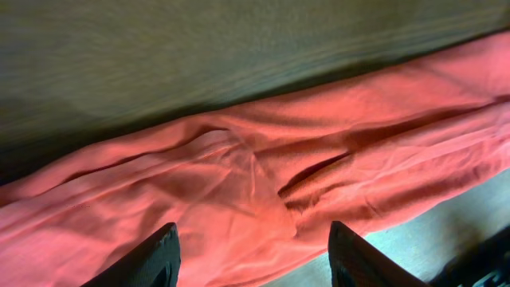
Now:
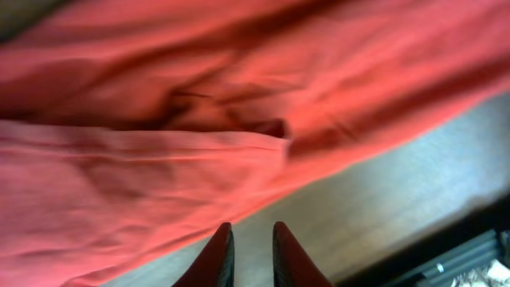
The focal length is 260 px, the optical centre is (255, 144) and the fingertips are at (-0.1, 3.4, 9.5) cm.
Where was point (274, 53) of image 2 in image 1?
[367, 156]
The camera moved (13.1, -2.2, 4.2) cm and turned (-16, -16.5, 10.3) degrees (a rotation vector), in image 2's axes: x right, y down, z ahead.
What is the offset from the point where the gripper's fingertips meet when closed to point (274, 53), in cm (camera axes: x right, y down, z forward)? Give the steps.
Same point in image 1: (367, 156)
Lens distortion: small
Without the rotation = (367, 156) rotated by (16, 16.5, -10.3) degrees = (472, 43)
Disparity in x = 472 - 274 = 198 px
Pixels from centre = 472 - 255 = 217 px
Depth = (focal length * move right - pixels from centre * move ahead) / disparity = (260 * 13.1 - 217 * 4.2) / 198 = (3406 - 911.4) / 198 = 2494.6 / 198 = 12.6 cm
Right of the camera = (x - centre x) * depth / focal length = (274 - 255) * 12.6 / 260 = 0.9 cm
Down from the camera = (y - centre y) * depth / focal length = (53 - 144) * 12.6 / 260 = -4.4 cm
From the fingertips = (right, down, depth) - fingertips = (0.9, -4.4, 12.6) - (-0.1, 3.4, 9.5) = (1.0, -7.8, 3.1) cm
Is that point where the fingertips would close? no
